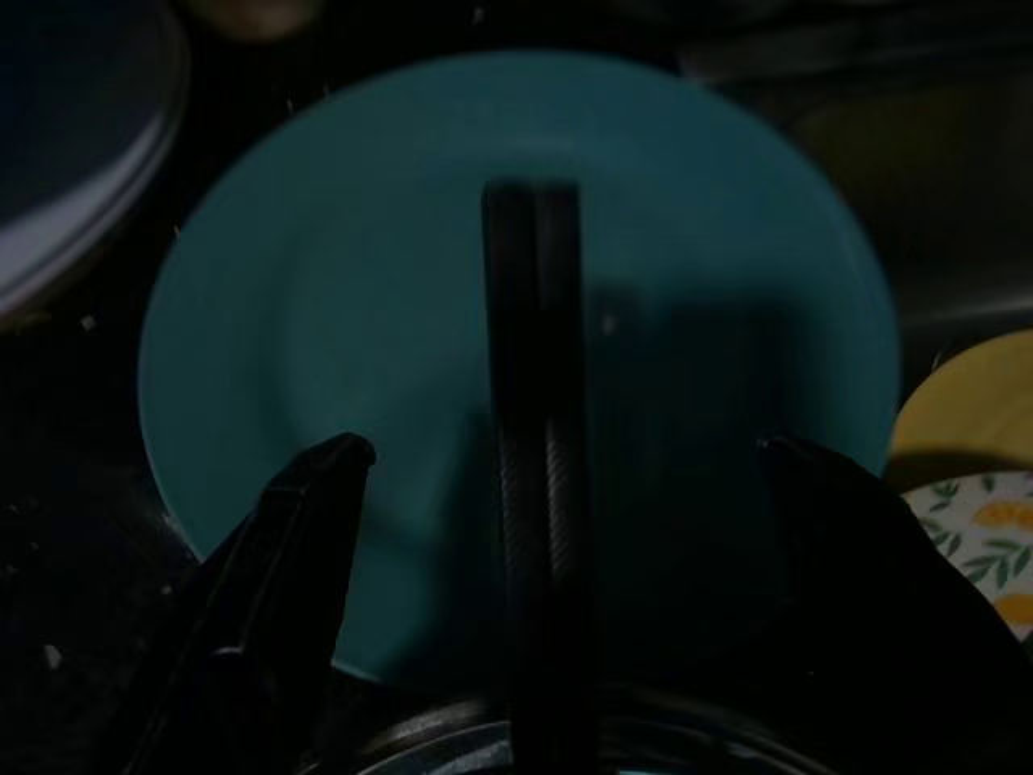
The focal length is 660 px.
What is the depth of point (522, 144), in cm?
23.2
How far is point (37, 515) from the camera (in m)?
0.189
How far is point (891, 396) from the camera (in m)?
0.174
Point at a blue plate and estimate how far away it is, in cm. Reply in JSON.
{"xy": [388, 291], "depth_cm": 20.8}
